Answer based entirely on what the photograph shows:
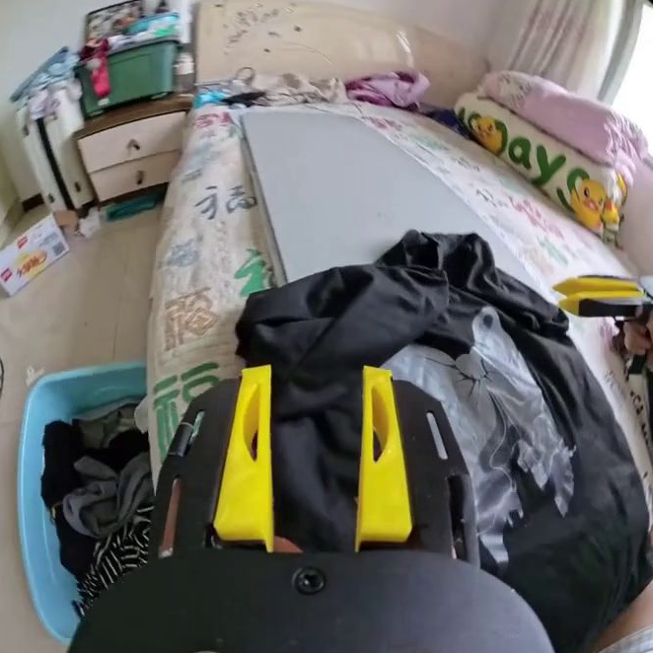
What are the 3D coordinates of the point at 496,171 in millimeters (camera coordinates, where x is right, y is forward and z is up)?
(675, 905, 642)

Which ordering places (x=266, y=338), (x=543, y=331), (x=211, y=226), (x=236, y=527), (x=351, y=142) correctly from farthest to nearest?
(x=351, y=142)
(x=211, y=226)
(x=543, y=331)
(x=266, y=338)
(x=236, y=527)

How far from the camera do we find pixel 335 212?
43.2 centimetres

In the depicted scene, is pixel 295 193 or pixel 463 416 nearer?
pixel 463 416

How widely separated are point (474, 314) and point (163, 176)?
4.653ft

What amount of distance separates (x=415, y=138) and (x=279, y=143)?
605 mm

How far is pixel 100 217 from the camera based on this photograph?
3.535 feet

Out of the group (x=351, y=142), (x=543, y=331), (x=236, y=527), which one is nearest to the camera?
(x=236, y=527)

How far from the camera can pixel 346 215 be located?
1.416ft

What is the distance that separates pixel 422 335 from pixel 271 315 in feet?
0.52

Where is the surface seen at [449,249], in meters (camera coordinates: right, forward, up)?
(0.191, 0.405, 0.125)

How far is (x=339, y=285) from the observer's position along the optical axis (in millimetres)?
294

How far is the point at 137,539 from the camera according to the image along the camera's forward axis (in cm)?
33.1

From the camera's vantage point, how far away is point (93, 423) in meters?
0.47

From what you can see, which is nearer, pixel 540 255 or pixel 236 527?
pixel 236 527

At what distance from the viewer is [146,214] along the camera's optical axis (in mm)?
1147

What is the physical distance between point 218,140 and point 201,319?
63.5cm

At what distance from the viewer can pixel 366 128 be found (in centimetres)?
84.3

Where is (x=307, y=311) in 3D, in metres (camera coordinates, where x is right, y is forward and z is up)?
(-0.019, 0.272, 0.015)

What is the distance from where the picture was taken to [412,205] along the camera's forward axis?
498 millimetres

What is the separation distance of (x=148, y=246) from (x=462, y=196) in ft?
3.81

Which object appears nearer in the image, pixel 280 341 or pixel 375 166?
pixel 280 341

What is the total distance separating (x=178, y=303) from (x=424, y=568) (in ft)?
1.18
